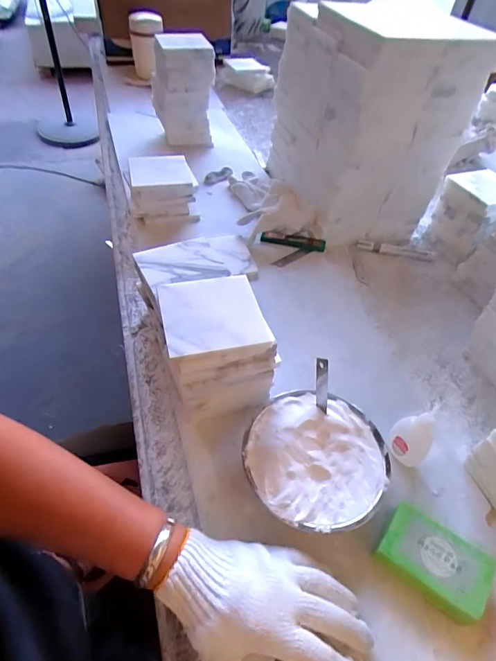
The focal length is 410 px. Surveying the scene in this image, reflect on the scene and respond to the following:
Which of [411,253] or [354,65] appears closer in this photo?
[354,65]

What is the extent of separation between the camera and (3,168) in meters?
2.341

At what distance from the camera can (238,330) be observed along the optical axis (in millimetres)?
402

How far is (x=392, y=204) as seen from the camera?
2.324 feet

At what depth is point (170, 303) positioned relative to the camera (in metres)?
0.420

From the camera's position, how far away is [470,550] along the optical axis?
37.8 centimetres

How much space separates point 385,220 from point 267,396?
43.5cm

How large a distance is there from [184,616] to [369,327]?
17.38 inches

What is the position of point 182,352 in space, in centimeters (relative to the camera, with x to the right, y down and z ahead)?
(-6.2, 2.1, 38.1)

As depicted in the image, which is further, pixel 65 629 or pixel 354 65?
pixel 354 65

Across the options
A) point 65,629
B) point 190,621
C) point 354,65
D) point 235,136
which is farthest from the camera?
point 235,136

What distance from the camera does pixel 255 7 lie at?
5.395ft

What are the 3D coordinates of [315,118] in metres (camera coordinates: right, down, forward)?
(0.116, -0.364, 0.696)

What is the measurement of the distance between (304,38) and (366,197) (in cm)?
29.7

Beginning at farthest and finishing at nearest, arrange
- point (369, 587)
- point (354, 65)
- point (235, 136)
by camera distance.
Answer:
point (235, 136) > point (354, 65) > point (369, 587)

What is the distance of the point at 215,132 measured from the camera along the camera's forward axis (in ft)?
3.468

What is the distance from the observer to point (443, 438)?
0.484 meters

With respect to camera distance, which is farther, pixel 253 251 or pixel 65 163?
pixel 65 163

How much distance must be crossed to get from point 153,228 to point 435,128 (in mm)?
498

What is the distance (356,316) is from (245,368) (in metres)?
0.277

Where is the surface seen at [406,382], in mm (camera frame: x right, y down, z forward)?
(213, 70, 547)

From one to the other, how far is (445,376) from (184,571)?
16.55 inches

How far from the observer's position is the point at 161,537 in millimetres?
340
